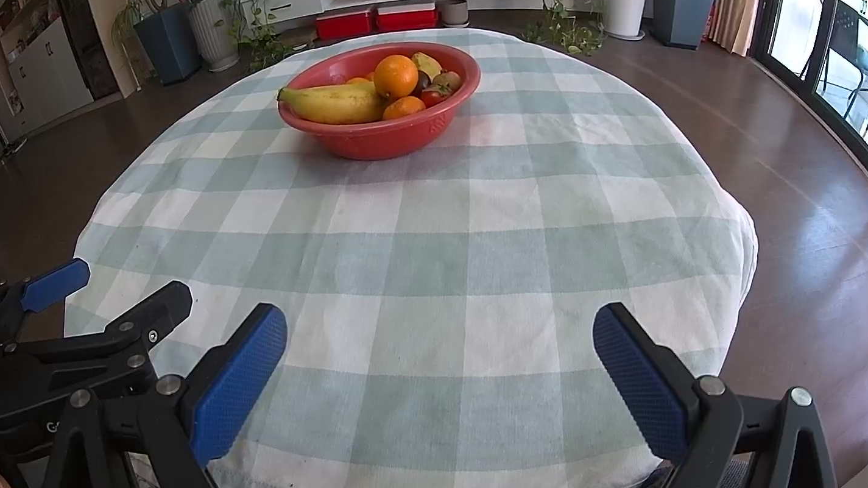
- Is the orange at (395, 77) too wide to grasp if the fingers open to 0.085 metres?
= no
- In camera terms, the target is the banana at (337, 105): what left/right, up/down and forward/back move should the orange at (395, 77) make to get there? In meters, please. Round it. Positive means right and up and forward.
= [-0.05, -0.02, -0.01]
